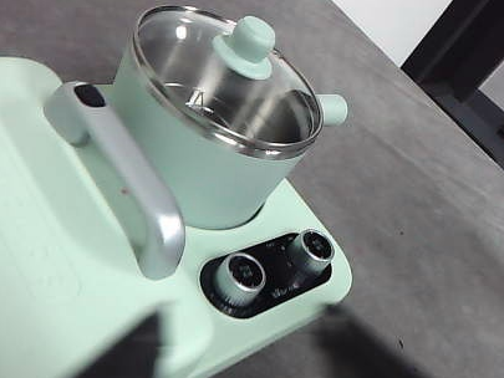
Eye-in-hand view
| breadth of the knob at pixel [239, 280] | 3.8 centimeters |
